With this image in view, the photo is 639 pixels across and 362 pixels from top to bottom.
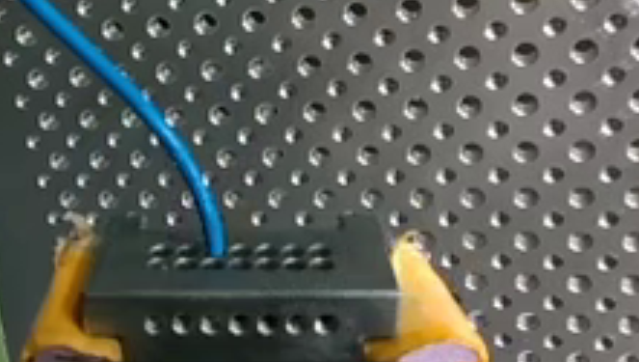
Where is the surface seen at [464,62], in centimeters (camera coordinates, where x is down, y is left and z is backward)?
(-4.5, -5.5, -33.9)

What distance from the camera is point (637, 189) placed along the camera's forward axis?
0.352m

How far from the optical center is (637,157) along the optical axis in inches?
13.57

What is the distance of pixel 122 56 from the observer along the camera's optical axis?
355 millimetres

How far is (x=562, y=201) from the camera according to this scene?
35.7cm

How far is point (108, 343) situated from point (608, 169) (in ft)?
0.920

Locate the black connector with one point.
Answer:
[241,293]

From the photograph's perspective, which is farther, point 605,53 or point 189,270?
point 605,53

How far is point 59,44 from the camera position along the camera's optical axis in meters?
0.357

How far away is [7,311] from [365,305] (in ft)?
1.210

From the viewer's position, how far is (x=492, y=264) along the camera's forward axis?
37.6cm

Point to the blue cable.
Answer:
(59, 30)

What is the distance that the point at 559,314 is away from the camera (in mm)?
382

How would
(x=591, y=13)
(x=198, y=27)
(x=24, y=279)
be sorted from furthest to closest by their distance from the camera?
(x=24, y=279) → (x=198, y=27) → (x=591, y=13)

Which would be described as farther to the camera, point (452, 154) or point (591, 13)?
point (452, 154)

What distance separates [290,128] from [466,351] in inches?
9.95

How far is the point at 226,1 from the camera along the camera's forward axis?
34.0cm

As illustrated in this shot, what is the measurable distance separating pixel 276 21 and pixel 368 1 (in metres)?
0.037

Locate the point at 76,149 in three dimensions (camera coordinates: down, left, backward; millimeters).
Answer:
(-14, 109, -381)
